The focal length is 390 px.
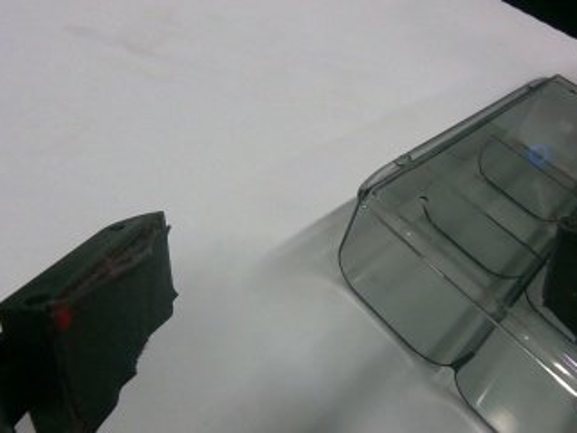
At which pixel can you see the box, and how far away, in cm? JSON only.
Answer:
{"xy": [480, 224], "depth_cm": 19.6}

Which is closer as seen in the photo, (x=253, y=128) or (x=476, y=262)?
(x=476, y=262)

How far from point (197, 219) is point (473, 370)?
0.409ft

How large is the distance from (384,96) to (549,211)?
0.126 meters

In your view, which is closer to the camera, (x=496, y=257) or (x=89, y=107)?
(x=496, y=257)

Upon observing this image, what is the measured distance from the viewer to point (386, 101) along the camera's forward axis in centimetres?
26.0

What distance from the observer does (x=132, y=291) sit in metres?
0.074

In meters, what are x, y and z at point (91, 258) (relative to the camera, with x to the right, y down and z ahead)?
(-0.033, 0.007, 0.069)

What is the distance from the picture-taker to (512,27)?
393mm

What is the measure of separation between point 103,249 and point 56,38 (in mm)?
233

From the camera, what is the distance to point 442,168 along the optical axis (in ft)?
0.674

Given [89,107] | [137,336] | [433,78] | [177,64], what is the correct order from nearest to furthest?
[137,336], [89,107], [177,64], [433,78]

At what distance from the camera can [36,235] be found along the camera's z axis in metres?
0.159

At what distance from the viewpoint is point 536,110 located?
0.233 metres

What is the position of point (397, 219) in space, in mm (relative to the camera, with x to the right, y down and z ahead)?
(36, 1, 128)

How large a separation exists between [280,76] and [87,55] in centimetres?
11.5

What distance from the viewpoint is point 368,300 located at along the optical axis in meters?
0.155

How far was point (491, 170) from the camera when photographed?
22.3cm
